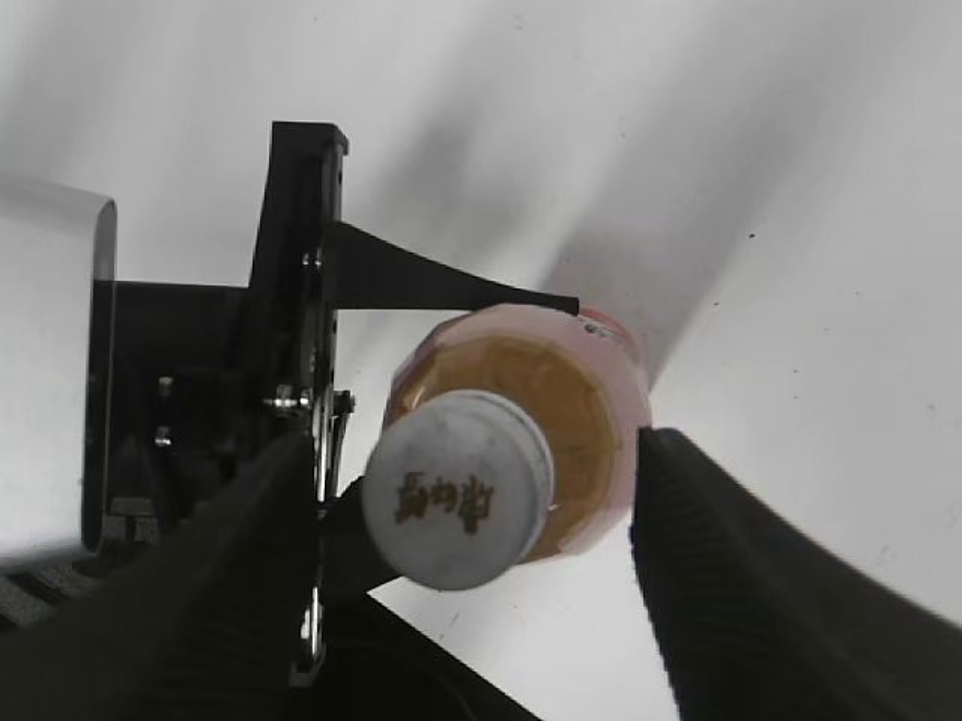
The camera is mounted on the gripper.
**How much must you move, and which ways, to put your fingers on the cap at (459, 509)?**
0.003m left, 0.001m down and 0.005m back

